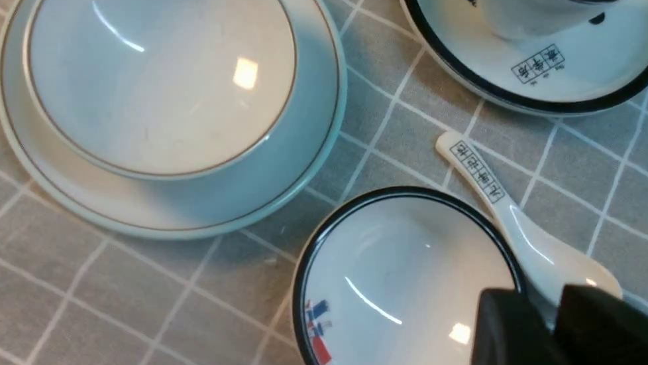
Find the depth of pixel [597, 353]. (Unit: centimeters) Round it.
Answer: About 9 cm
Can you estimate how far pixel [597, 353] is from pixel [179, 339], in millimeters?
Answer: About 251 mm
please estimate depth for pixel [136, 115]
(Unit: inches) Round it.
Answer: About 12 in
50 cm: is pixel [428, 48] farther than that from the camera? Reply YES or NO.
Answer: NO
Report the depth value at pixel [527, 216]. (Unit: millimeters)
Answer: About 361 mm
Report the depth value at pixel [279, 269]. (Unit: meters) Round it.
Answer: About 0.33 m
